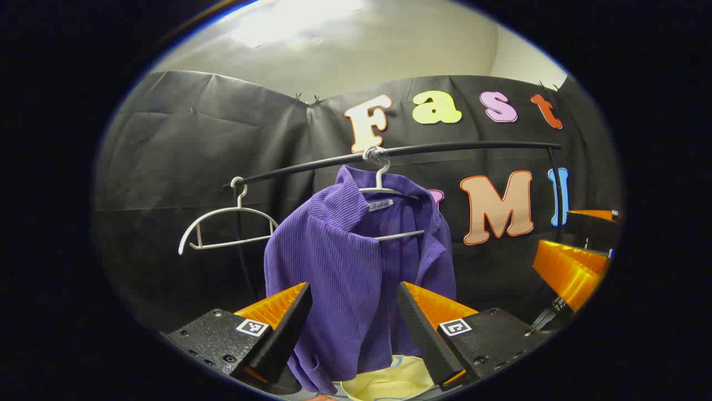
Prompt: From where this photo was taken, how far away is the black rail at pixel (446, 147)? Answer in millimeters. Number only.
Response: 281

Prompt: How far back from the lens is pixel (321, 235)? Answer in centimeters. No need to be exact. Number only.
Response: 22

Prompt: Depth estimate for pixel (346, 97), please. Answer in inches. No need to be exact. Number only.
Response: 34

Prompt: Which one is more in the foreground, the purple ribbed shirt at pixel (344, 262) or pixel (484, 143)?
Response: purple ribbed shirt at pixel (344, 262)

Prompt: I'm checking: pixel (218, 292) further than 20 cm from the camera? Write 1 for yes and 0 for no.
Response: 1

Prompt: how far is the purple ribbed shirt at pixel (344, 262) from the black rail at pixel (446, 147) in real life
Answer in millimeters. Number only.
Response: 279

